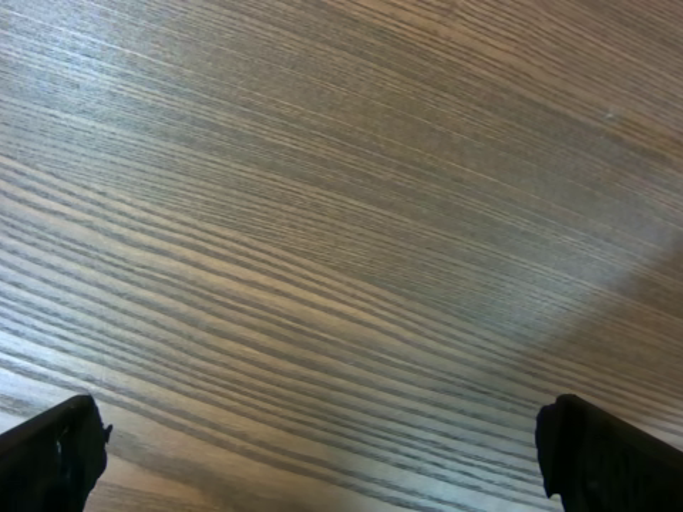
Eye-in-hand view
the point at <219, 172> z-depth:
22 centimetres.
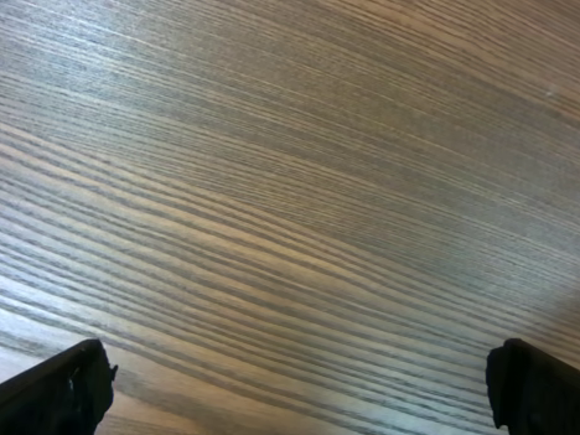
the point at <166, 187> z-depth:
23 centimetres.
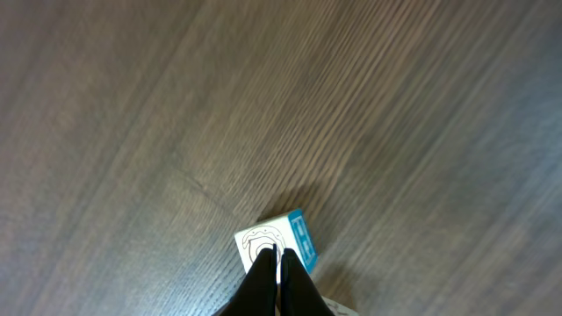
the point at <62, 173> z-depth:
23 centimetres.
